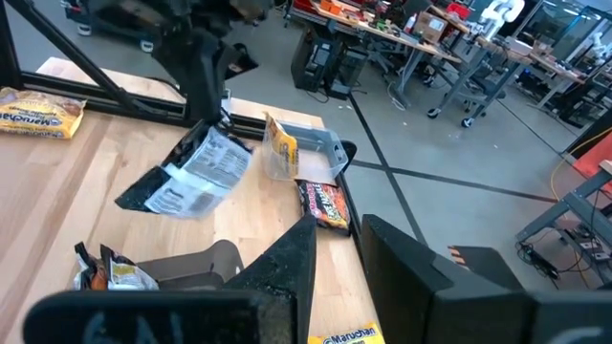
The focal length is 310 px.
### What is the distance between the camera and point 432,67 (m)? Use a full sentence.
Point 432,67 lies at roughly 4.37 metres from the camera.

### distance from camera to point 570,151 (m)? Use a full sentence.
In this image, the depth of point 570,151 is roughly 4.46 metres.

### How much is the distance from point 570,151 to point 53,235 (m)? Use a full sentence.
The direct distance between point 570,151 and point 53,235 works out to 5.84 metres.

### What's the depth to point 99,153 (m)? Use a full sentence.
The distance between the lens and point 99,153 is 0.61 metres.

### How far away does point 483,69 sit from the point where this was shot (m)? Use a full sentence.
Point 483,69 is at a depth of 4.02 metres.

### Relative to the camera, is point 330,82 farther off than point 53,235?
yes

### Would you say point 493,70 sits under 2 metres away from the camera?
no

